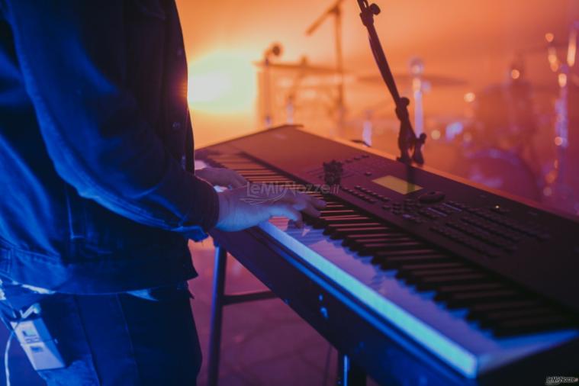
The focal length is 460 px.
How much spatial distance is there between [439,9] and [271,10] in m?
1.89

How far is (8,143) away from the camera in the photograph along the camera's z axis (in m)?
0.82

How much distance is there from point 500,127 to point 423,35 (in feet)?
4.75

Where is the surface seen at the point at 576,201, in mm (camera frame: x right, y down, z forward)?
(2603, 80, 4145)

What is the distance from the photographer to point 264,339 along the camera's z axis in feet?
8.98

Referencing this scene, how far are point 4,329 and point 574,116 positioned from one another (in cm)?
595

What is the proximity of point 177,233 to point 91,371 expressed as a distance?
33 cm

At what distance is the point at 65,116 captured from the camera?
74 cm

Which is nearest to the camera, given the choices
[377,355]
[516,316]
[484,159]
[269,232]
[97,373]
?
[516,316]

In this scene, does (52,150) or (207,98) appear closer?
(52,150)

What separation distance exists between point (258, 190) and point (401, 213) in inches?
13.1

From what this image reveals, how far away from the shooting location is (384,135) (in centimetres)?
538

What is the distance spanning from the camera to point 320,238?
40.4 inches

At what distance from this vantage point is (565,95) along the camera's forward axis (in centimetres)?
381

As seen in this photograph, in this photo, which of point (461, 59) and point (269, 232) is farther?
point (461, 59)

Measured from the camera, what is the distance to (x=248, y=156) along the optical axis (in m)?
1.78

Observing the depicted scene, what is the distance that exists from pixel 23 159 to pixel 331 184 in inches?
30.7

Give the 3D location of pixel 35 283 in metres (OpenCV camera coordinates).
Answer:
(-0.49, 0.17, 0.88)

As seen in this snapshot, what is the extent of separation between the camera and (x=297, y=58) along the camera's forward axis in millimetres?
5594

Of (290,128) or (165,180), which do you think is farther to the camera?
(290,128)

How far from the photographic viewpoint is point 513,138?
4.59 meters

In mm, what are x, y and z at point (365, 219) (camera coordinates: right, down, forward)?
(178, 62, 1078)

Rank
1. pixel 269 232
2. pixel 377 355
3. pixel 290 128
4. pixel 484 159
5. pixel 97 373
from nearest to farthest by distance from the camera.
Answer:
pixel 377 355, pixel 97 373, pixel 269 232, pixel 290 128, pixel 484 159
